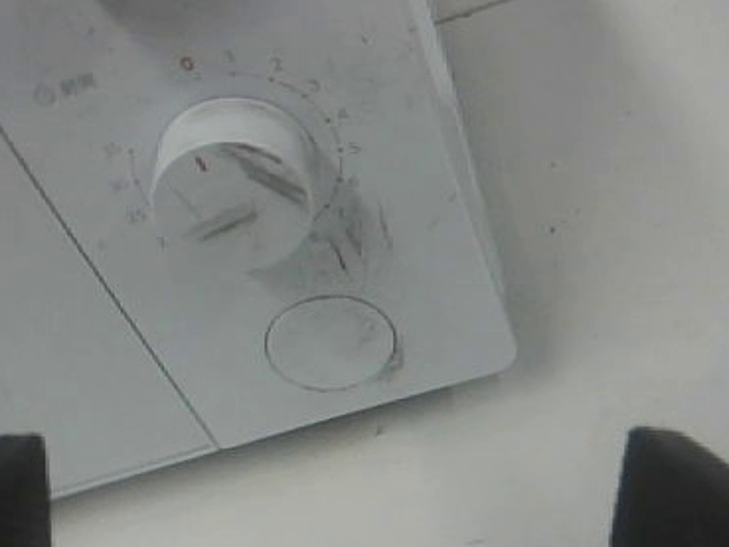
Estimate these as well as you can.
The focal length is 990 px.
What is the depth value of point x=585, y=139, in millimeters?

377mm

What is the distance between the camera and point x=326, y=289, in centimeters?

25.5cm

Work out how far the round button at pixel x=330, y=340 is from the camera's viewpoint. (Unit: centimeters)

26.7cm

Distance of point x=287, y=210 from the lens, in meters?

0.218m

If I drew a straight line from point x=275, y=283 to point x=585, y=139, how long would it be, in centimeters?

17.2cm

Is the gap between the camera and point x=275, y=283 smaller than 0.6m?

yes

